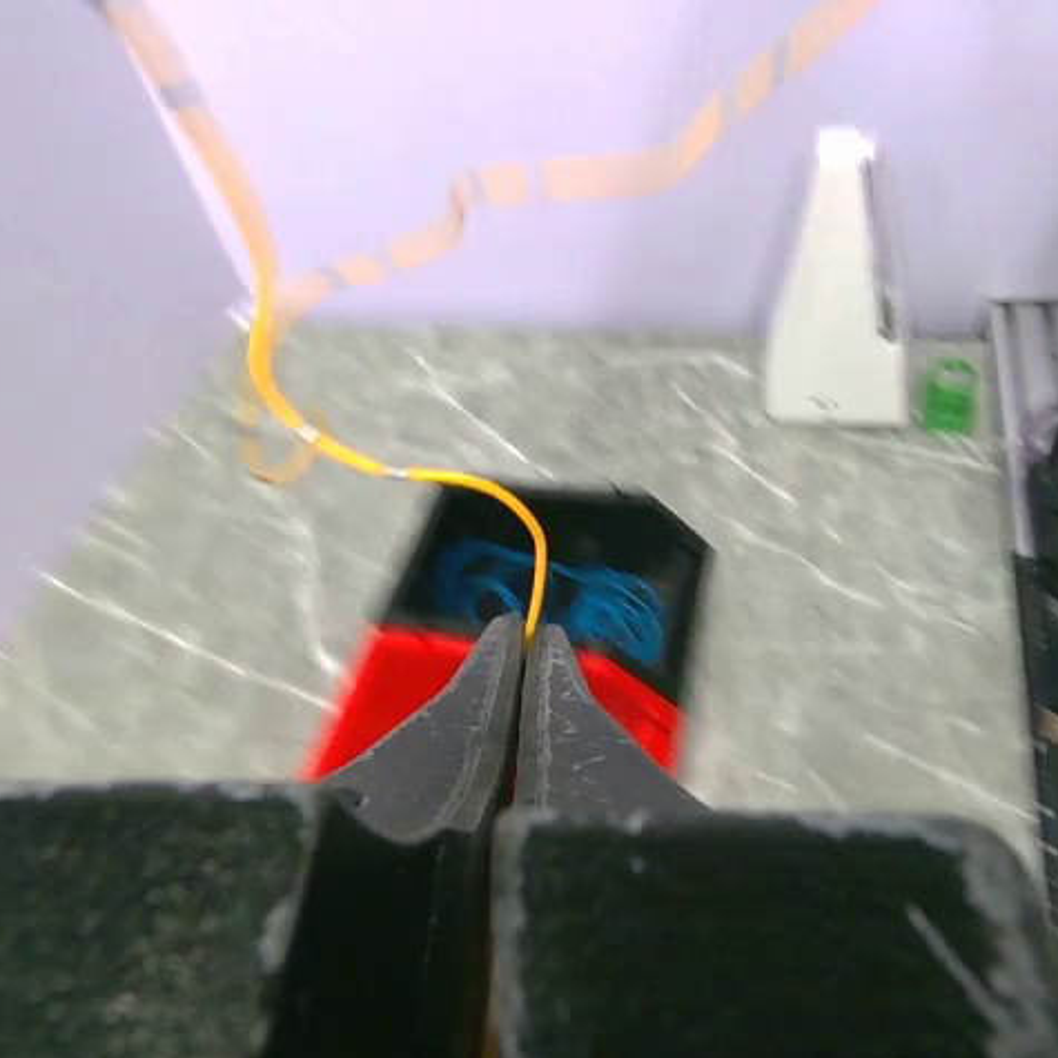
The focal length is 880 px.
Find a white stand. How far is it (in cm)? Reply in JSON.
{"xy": [834, 368], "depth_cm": 62.7}
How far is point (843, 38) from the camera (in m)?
0.598
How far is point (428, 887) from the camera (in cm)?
4.8
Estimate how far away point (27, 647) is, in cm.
63.7
